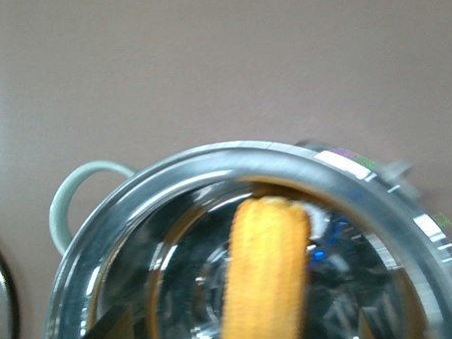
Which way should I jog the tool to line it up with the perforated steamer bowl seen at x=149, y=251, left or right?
left

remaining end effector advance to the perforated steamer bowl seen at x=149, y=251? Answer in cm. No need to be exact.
9cm

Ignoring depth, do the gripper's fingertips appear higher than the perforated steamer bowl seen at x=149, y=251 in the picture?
no

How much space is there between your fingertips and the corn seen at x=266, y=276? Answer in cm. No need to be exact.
8cm

